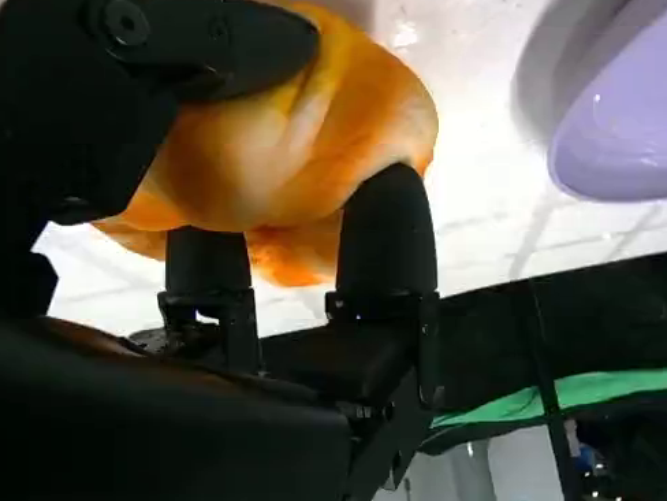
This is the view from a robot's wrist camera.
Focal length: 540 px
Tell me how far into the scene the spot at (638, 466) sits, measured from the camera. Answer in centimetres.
Roughly 252.1 centimetres from the viewpoint.
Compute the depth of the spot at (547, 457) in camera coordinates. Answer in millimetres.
Depth: 1409 millimetres.
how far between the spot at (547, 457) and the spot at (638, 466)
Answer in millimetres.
My estimate is 1535 millimetres.
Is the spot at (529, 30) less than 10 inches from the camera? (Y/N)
Y
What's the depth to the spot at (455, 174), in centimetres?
26.2 centimetres.
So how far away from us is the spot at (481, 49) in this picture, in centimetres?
The depth is 17.8 centimetres.
